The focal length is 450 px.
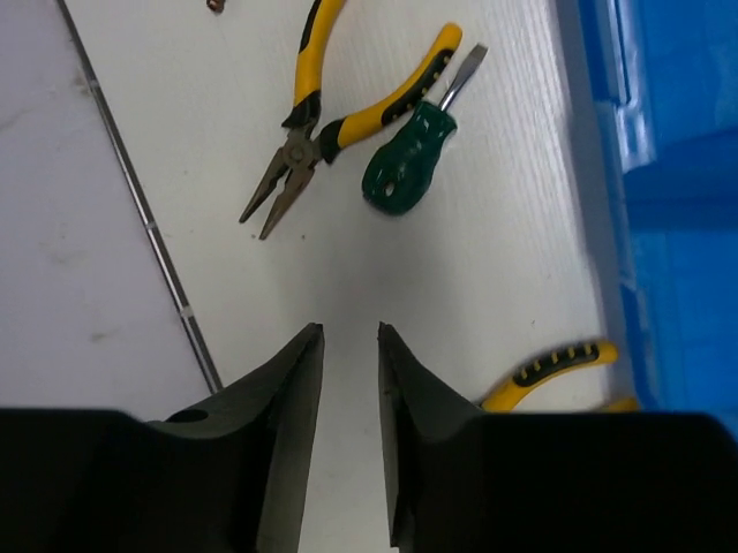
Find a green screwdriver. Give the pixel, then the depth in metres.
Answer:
(404, 175), 0.230 metres

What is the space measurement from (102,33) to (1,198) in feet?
0.487

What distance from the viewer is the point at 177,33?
0.264 metres

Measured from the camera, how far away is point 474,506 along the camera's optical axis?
0.126ft

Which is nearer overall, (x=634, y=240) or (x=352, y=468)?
(x=634, y=240)

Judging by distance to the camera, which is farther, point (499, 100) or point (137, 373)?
point (137, 373)

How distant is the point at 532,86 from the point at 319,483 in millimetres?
303

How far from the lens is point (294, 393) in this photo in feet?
0.321

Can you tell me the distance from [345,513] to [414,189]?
256 millimetres

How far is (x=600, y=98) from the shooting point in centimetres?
19.4

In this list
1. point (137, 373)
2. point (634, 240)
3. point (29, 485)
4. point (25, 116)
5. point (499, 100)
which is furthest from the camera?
point (137, 373)

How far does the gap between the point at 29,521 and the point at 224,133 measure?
0.278m

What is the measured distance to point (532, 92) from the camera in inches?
9.11

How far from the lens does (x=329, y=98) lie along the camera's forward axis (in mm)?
255

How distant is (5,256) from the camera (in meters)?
0.343

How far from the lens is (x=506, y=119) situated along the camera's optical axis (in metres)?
0.238

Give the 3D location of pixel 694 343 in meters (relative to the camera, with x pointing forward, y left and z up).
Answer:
(0.246, -0.179, -0.033)

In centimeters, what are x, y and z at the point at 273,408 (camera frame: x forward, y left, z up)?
(8.1, 1.7, -2.2)
